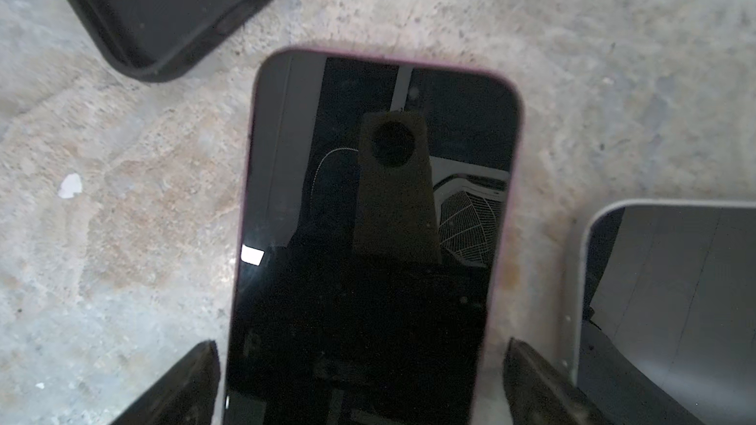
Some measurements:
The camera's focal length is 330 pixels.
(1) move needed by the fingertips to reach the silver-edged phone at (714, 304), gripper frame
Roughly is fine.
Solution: Right: 9cm, up: 2cm and back: 0cm
